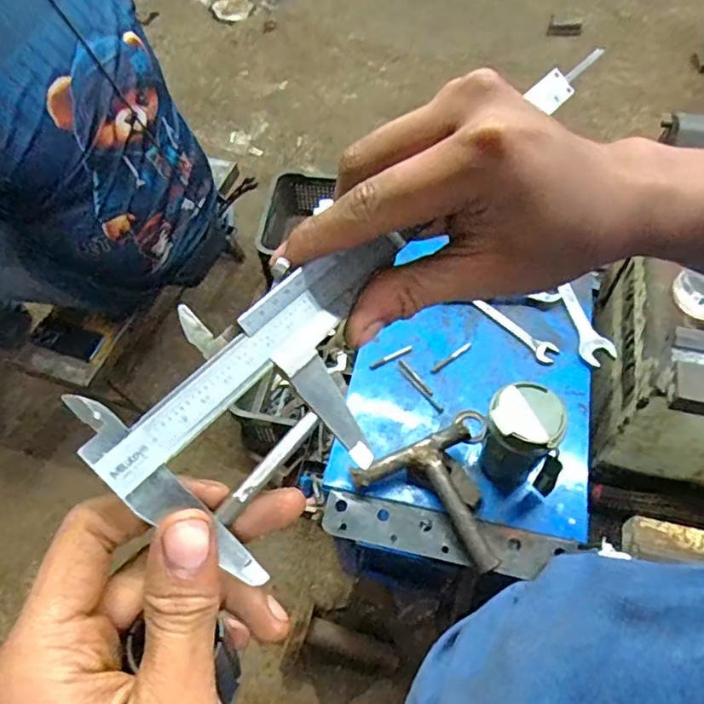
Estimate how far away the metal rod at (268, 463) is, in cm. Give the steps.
Edges: (316, 416), (219, 522)
Physical size across the view ≈ 4.9 cm
Apparent size = √((316 − 219)² + (522 − 416)²) = 144 px
Focal length ≈ 580 px
Distance = focal length × physical size / apparent size = 580 × 4.9 / 144 = 19.7 cm
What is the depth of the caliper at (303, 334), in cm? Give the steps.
Edges: (78, 454), (600, 54)
Physical size across the view ≈ 27.2 cm
Apparent size = √((600 − 78)² + (454 − 54)²) = 658 px
Distance = focal length × physical size / apparent size = 580 × 27.2 / 658 = 24.0 cm
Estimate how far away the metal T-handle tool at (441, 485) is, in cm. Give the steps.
Edges: (418, 441), (485, 574)
Physical size across the view ≈ 18.5 cm
Apparent size = √((485 − 418)² + (574 − 441)²) = 149 px
Distance = focal length × physical size / apparent size = 580 × 18.5 / 149 = 72.0 cm
